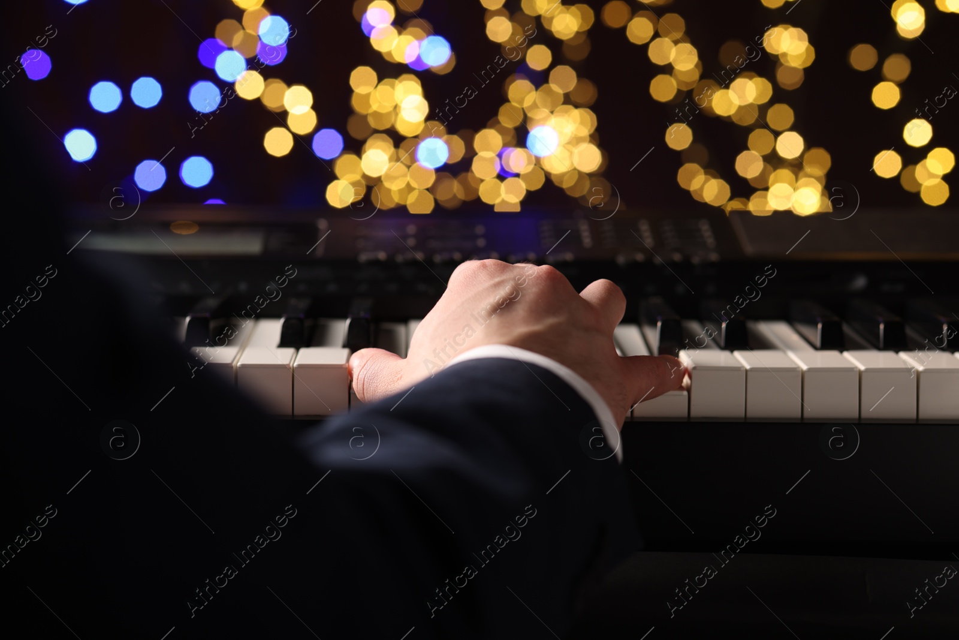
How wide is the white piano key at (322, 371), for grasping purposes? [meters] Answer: 0.022 m
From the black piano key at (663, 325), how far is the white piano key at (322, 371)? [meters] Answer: 0.153 m
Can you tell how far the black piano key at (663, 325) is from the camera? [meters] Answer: 0.424 m
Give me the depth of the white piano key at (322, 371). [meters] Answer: 0.382 m
